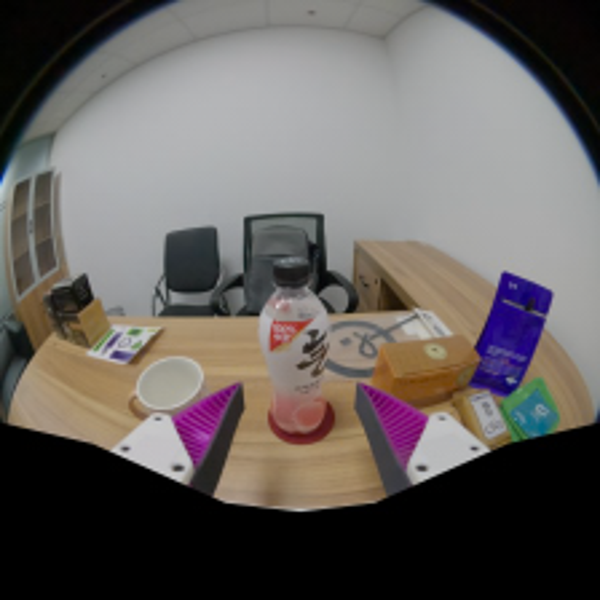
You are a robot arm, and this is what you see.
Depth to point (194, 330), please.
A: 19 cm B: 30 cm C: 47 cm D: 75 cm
C: 47 cm
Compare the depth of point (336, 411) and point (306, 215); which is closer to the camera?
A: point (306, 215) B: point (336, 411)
B: point (336, 411)
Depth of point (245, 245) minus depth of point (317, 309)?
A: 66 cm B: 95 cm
B: 95 cm
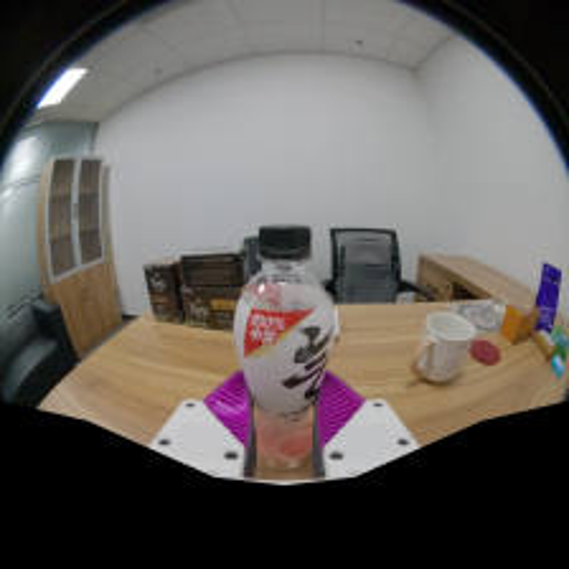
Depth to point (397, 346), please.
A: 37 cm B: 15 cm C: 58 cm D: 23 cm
A: 37 cm
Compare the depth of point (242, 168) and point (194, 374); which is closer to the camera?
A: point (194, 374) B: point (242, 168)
A: point (194, 374)
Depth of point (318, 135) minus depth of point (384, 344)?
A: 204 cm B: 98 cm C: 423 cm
B: 98 cm
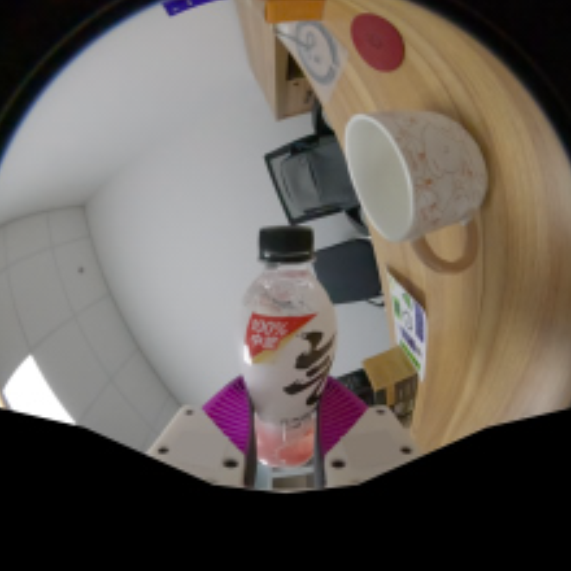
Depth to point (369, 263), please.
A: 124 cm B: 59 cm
A: 124 cm
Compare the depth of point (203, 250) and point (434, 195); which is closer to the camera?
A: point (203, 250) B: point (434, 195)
B: point (434, 195)
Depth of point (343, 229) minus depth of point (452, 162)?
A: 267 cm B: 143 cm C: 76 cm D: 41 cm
B: 143 cm
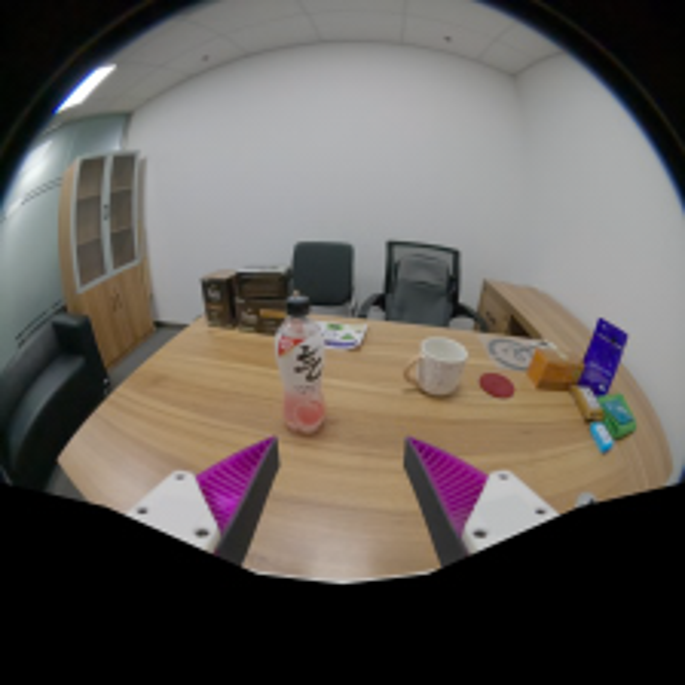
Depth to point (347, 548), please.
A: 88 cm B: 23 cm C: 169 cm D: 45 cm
B: 23 cm
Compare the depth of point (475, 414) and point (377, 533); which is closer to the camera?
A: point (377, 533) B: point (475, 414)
A: point (377, 533)
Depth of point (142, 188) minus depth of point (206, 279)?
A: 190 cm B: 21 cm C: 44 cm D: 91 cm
D: 91 cm
